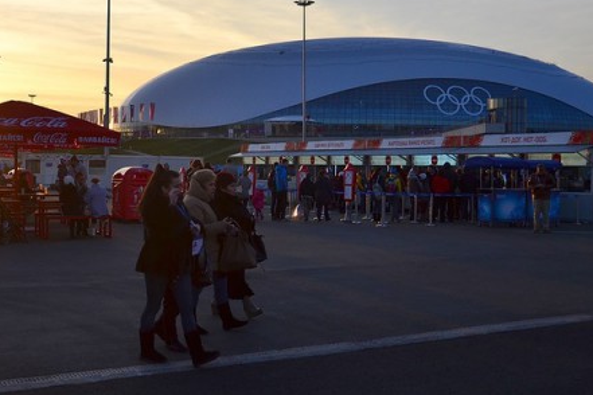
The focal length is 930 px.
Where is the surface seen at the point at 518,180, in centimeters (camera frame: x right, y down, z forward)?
(638, -49, 2717)

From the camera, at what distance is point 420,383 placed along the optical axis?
672cm

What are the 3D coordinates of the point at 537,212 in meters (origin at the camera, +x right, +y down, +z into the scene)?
(5.42, 0.34, 21.33)

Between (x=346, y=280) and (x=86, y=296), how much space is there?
3514 millimetres

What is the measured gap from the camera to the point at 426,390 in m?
6.52

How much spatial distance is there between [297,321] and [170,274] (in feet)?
7.67

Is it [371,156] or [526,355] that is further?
[371,156]

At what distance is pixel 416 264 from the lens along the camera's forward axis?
14447 mm

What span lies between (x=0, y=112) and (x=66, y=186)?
2.04 metres

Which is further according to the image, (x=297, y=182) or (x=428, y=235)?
(x=297, y=182)

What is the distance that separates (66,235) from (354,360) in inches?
530

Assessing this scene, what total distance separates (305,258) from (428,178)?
10937 mm

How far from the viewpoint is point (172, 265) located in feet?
23.9

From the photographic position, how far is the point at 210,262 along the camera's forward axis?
9.01 meters

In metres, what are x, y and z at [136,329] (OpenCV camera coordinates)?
(-1.51, 1.25, 8.75)

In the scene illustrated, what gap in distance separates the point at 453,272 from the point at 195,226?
21.5 ft

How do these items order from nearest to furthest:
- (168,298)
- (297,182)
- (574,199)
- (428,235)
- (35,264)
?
(168,298), (35,264), (428,235), (574,199), (297,182)

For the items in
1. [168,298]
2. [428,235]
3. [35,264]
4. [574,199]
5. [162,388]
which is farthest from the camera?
[574,199]

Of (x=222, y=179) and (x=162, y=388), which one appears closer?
(x=162, y=388)

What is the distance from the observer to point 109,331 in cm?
868

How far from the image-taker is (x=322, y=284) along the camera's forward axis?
12.1 metres

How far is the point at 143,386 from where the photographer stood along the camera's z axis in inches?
261

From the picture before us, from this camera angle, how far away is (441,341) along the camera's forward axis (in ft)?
27.1
